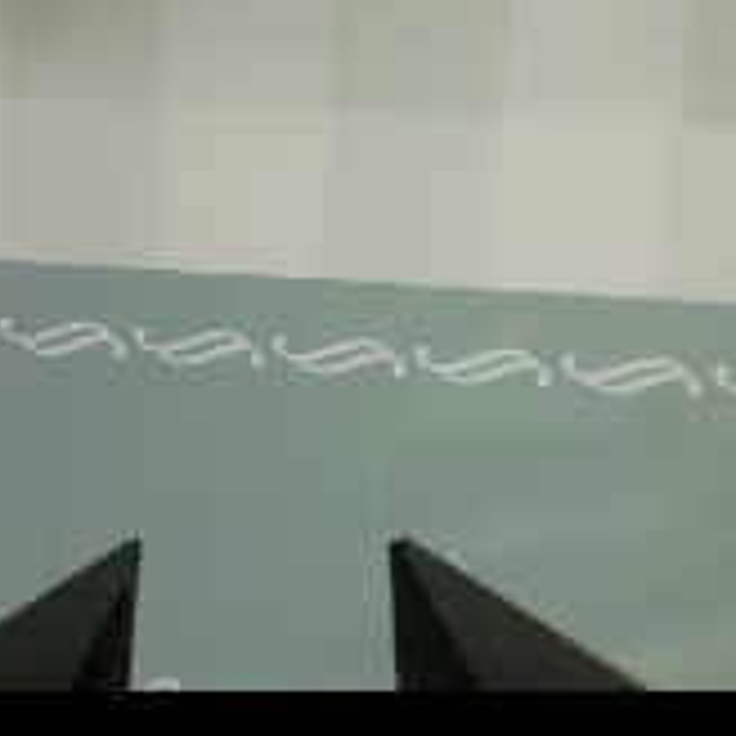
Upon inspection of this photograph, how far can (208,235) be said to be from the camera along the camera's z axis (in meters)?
0.259

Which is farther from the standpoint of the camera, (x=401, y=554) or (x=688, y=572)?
(x=688, y=572)

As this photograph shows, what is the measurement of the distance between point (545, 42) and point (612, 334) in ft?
0.236

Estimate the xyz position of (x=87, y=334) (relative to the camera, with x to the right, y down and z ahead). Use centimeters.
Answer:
(-7.3, -0.9, 26.4)

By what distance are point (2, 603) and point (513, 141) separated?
0.609ft

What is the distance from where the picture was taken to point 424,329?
26.2 cm

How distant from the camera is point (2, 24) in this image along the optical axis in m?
0.247

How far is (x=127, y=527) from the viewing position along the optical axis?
10.83 inches

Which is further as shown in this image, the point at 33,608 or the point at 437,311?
the point at 437,311

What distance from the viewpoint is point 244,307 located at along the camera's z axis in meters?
0.262

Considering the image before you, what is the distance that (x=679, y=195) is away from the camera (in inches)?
9.99

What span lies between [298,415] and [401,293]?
41mm

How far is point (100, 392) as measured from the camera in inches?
10.52

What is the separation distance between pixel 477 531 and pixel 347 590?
3.8 centimetres

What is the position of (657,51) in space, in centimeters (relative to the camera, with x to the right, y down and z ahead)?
(6.6, -7.3, 24.7)

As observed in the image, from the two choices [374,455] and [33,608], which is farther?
[374,455]

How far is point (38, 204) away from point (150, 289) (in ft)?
0.118

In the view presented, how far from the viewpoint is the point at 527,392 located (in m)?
0.265

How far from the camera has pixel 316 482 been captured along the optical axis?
0.889 feet

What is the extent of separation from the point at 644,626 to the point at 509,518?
45 millimetres

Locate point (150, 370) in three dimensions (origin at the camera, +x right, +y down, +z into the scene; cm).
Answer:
(-5.7, 0.1, 26.6)
